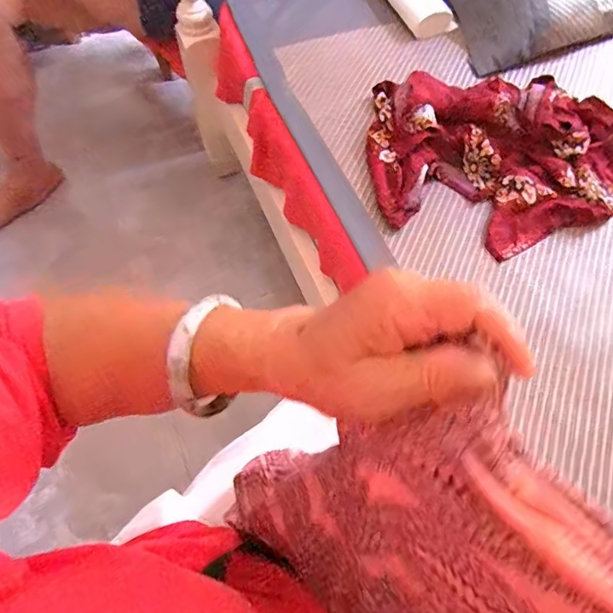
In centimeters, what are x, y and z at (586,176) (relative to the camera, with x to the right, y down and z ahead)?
(39.5, -18.3, 64.3)

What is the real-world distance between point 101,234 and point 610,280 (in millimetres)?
1133

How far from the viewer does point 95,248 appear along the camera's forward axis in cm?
126.4

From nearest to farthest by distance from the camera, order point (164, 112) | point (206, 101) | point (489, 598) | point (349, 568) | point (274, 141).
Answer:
point (489, 598) < point (349, 568) < point (274, 141) < point (206, 101) < point (164, 112)

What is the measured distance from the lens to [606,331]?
1.852 feet

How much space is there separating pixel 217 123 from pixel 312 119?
376mm

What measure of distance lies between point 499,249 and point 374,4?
55.3 centimetres

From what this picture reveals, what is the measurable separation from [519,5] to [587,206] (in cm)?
36.0

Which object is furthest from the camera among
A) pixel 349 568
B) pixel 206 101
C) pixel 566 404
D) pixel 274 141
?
pixel 206 101

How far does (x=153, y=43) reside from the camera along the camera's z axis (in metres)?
1.100

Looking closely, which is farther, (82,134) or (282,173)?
(82,134)

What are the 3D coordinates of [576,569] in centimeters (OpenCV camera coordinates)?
(8.7, 8.5, 15.4)

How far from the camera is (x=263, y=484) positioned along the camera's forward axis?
0.424 meters

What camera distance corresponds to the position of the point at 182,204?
1.249 metres

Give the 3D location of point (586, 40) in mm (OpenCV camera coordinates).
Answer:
(477, -452, 766)

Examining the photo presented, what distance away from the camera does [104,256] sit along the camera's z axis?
1.276 meters

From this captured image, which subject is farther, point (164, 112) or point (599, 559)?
point (164, 112)

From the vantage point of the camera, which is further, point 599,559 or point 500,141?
point 500,141

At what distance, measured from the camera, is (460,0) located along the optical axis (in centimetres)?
77.5

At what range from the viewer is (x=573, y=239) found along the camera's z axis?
619mm

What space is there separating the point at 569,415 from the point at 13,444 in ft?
1.671

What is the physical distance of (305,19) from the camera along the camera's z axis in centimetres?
85.1

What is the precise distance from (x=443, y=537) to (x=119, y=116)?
4.569 ft
